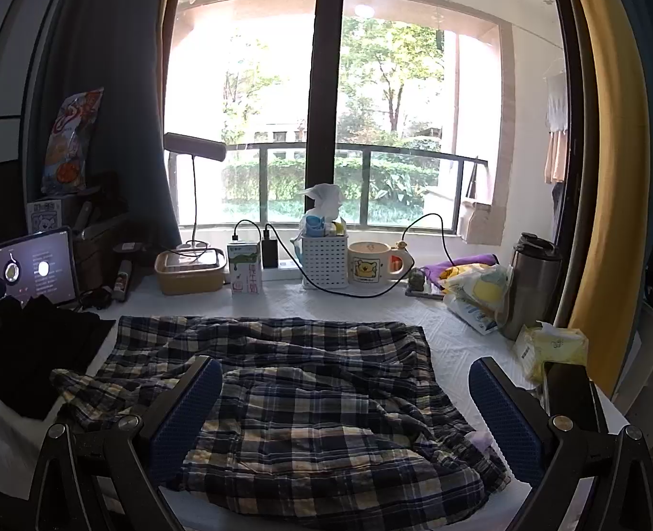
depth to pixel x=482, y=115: 191.8 centimeters
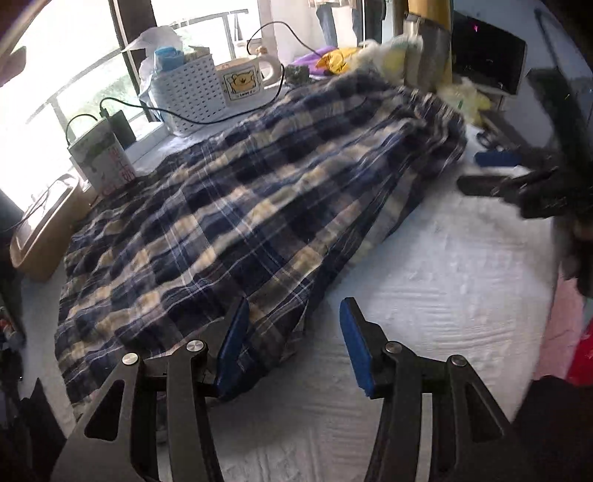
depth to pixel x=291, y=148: 19.1 centimeters
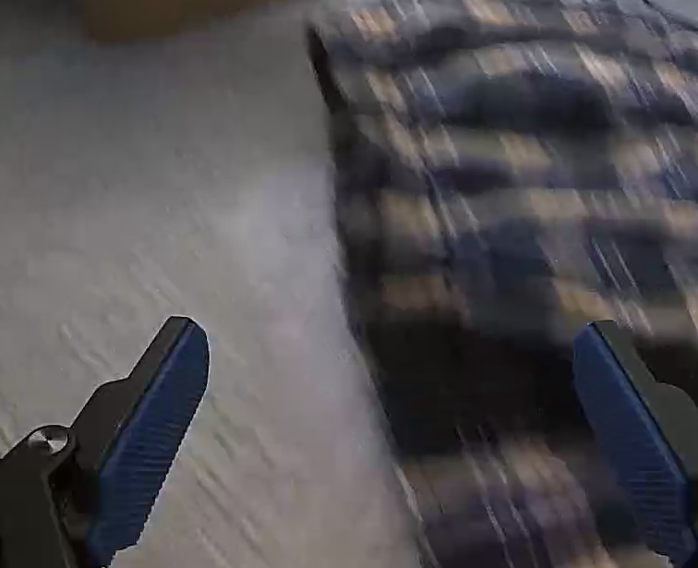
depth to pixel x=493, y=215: 15.9 centimeters
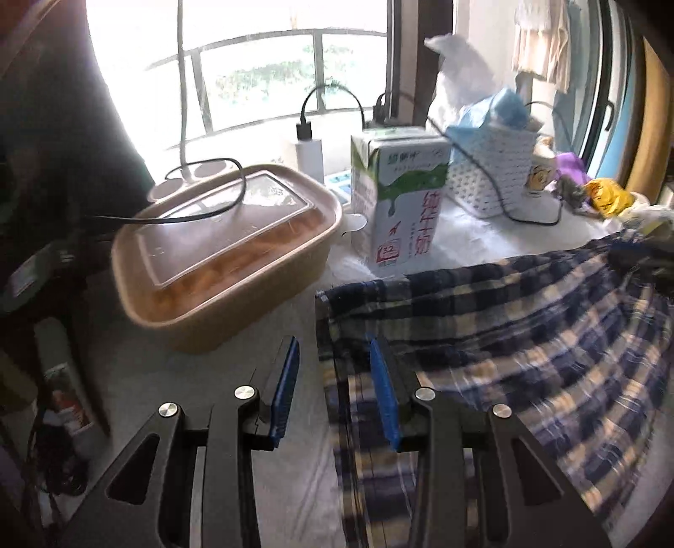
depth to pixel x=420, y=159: 15.6 centimeters
